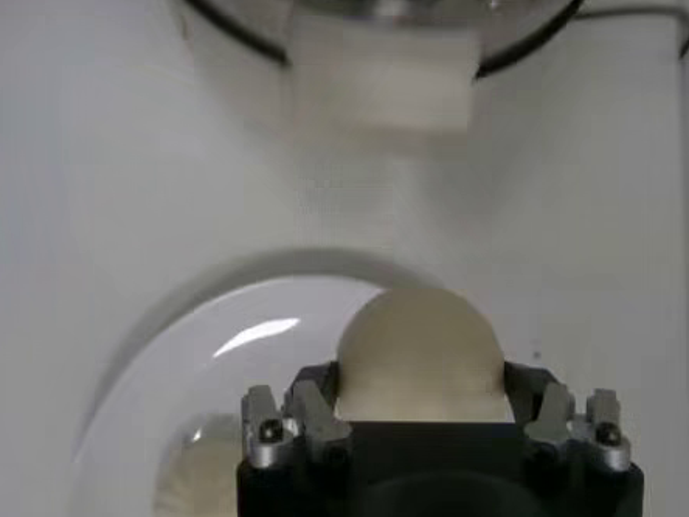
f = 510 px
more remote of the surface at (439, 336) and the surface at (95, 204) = The surface at (95, 204).
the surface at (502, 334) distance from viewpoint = 418 mm.
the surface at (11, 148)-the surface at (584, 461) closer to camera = The surface at (584, 461).
